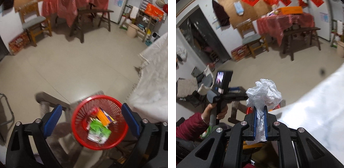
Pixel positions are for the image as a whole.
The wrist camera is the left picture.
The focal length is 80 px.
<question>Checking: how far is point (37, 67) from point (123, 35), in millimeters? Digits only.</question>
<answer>1728</answer>
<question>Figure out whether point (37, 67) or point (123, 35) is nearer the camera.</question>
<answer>point (37, 67)</answer>
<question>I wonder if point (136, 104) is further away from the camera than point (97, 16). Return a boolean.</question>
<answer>False</answer>
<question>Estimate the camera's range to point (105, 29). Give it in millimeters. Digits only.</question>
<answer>1384</answer>
